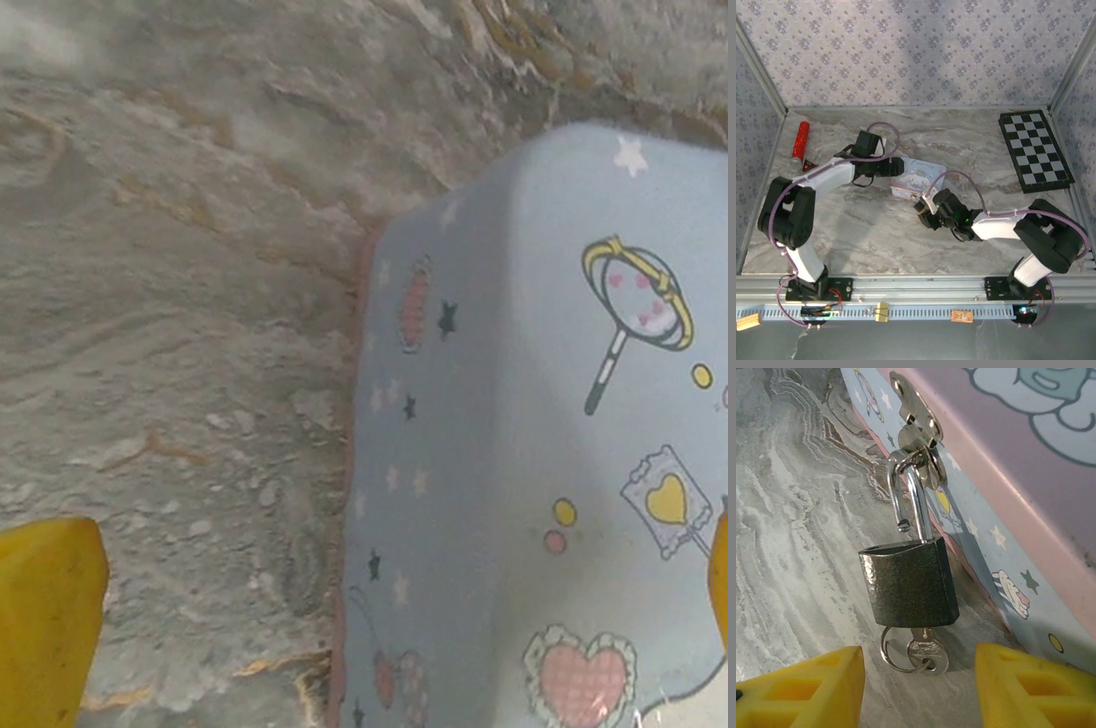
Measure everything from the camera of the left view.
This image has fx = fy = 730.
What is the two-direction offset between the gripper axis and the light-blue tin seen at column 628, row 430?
0.031 meters to the right, 0.009 meters up
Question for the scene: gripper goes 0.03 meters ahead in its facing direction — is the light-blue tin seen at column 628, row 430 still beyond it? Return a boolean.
false
